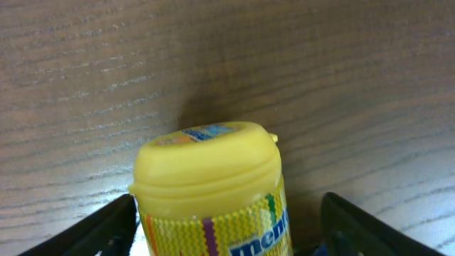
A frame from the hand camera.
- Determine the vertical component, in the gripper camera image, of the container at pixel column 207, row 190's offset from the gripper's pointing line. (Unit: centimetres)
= 2.4 up
